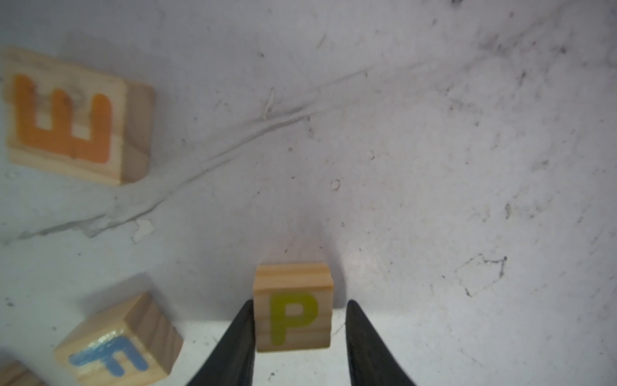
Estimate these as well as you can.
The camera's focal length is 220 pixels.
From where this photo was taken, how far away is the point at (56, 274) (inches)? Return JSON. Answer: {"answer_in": 3.4}
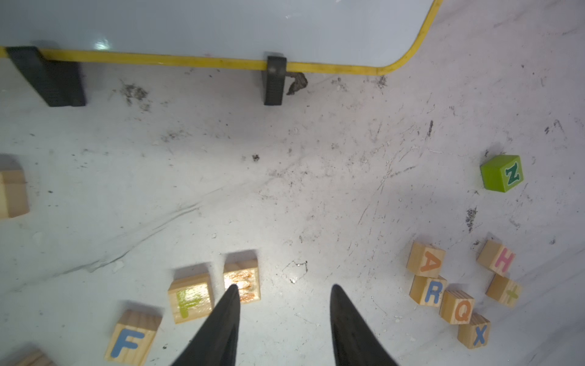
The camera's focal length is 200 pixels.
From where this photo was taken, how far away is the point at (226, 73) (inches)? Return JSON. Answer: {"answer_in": 6.5}
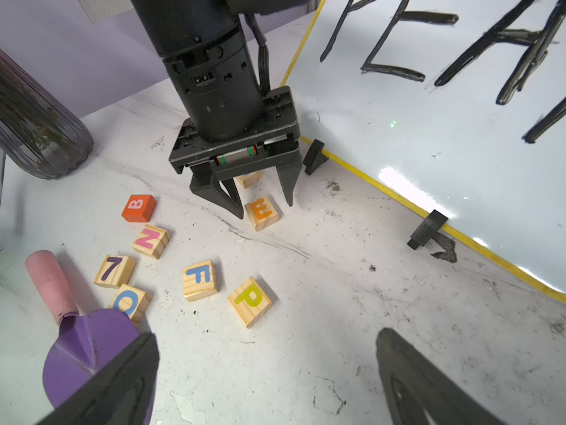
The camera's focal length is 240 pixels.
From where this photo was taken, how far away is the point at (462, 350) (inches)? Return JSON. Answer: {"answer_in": 8.0}
